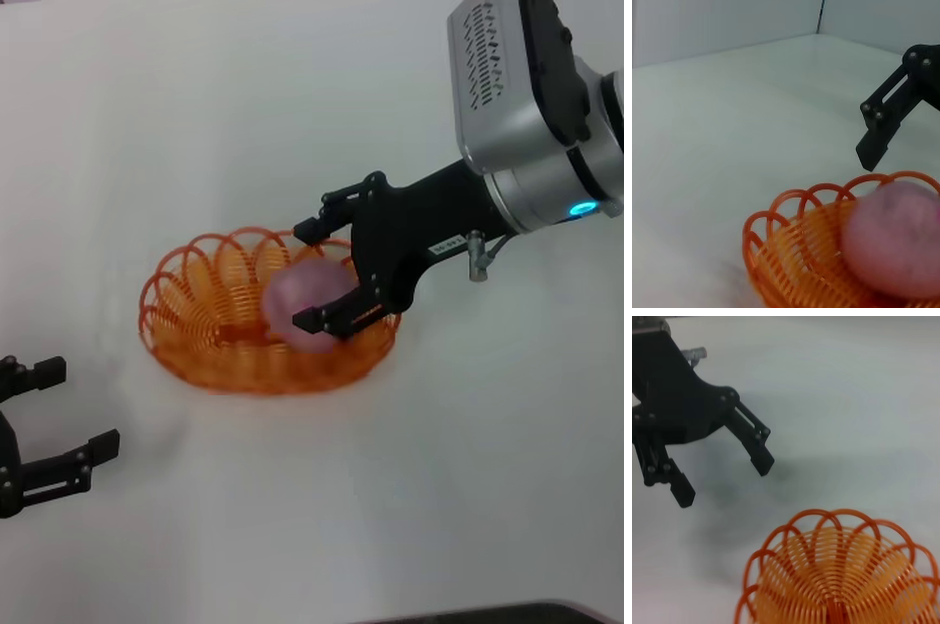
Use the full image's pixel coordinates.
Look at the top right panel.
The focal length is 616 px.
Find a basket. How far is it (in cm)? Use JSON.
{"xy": [801, 281], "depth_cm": 28.6}
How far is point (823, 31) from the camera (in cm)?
85.6
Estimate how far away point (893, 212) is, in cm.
28.4
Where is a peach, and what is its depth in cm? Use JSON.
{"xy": [904, 239], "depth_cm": 27.8}
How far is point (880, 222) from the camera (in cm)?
28.5
